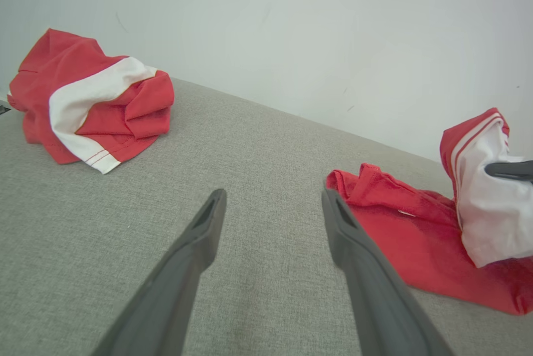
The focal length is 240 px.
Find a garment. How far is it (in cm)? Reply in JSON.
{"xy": [95, 98], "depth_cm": 20.0}
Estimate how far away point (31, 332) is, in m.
0.120
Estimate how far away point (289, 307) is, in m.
0.165
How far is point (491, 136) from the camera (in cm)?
19.6
